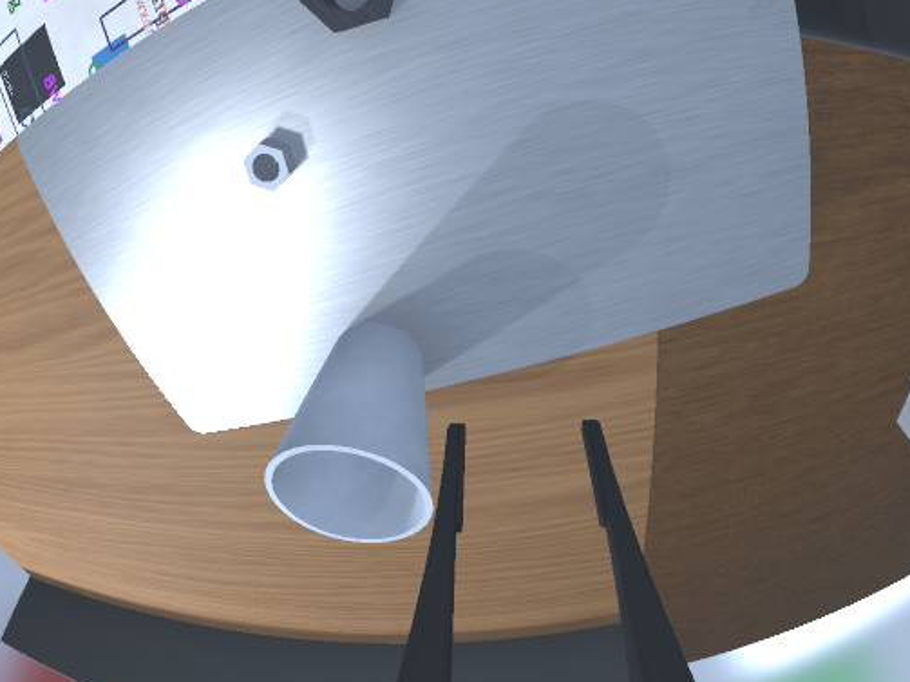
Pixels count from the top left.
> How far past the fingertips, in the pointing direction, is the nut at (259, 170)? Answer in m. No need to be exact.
That'd be 0.10 meters.
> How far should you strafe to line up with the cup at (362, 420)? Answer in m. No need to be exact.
That's 0.06 meters left.
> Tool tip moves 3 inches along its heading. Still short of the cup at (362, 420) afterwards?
no
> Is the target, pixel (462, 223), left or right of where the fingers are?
Pixel (462, 223)? left.
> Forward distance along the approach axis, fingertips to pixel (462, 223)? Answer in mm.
Around 103 millimeters to go.
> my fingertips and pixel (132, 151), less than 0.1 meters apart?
no
